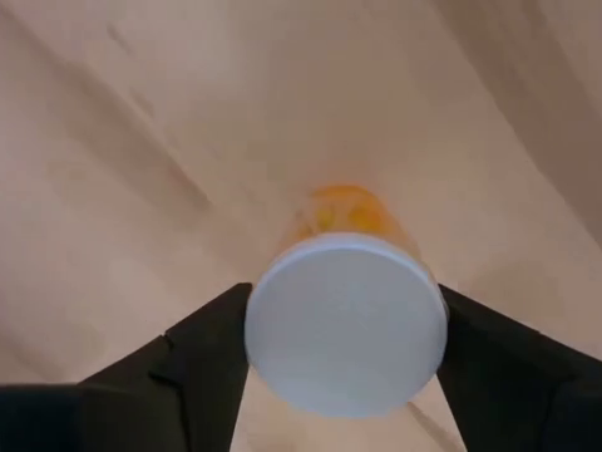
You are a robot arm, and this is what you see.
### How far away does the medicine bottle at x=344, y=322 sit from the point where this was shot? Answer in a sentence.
It's 8.7 centimetres away.

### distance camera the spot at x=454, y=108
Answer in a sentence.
I'd estimate 15.4 centimetres.

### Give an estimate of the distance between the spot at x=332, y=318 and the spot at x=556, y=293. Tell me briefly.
Roughly 15.3 centimetres.

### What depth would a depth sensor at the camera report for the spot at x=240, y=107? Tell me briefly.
Around 15.5 centimetres.

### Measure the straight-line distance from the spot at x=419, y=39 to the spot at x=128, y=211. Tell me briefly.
About 13.5 centimetres, straight-line.

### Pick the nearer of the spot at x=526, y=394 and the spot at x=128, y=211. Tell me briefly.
Closer: the spot at x=526, y=394

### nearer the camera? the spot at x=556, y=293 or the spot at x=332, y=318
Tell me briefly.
The spot at x=332, y=318, I think.

